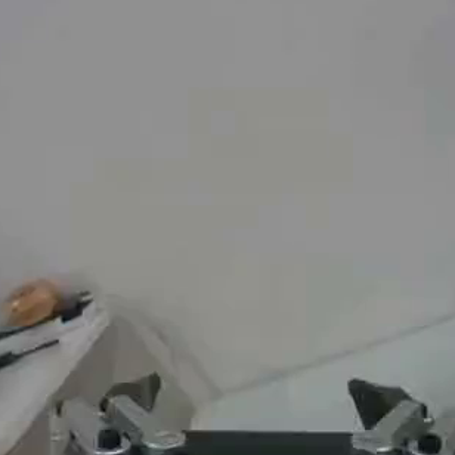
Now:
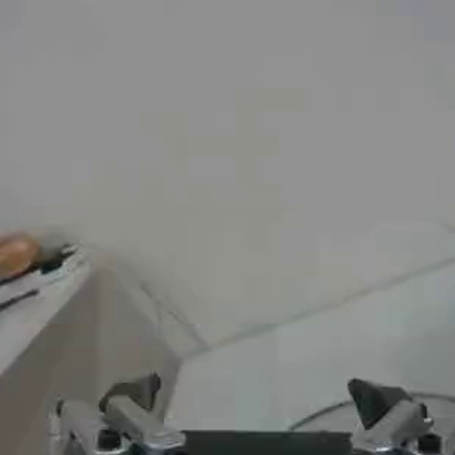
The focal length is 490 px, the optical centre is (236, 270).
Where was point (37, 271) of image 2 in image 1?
[57, 319]
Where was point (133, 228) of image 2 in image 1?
[150, 277]
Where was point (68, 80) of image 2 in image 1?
[92, 137]
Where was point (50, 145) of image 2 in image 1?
[73, 197]
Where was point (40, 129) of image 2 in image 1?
[64, 182]
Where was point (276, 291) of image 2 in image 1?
[289, 340]
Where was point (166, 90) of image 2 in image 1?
[185, 148]
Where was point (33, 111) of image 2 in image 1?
[57, 165]
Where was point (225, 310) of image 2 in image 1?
[238, 358]
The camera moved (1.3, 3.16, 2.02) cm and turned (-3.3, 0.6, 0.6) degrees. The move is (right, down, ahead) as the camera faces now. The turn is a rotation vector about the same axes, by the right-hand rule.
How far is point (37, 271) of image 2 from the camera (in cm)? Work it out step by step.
Match in image 1: (57, 319)
Lens distortion: small
With the camera's turn undone = (57, 319) rotated by (3.3, -0.6, -0.6) degrees = (52, 293)
Parallax in y = 293 - 271 = 22 px
Pixels from centre = 293 - 270 = 23 px
Depth = (focal length * move down - pixels from centre * move ahead) / parallax = (490 * 3.16 - 23 * 2.02) / 22 = (1548.4 - 46.46) / 22 = 1501.94 / 22 = 68.3 cm
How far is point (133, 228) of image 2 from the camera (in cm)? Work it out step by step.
Match in image 1: (150, 277)
Lens distortion: small
With the camera's turn undone = (150, 277) rotated by (3.3, -0.6, -0.6) degrees = (145, 250)
Parallax in y = 250 - 228 = 22 px
Pixels from centre = 250 - 270 = -20 px
Depth = (focal length * move down - pixels from centre * move ahead) / parallax = (490 * 3.16 - (-20) * 2.02) / 22 = (1548.4 - (-40.4)) / 22 = 1588.8 / 22 = 72.2 cm
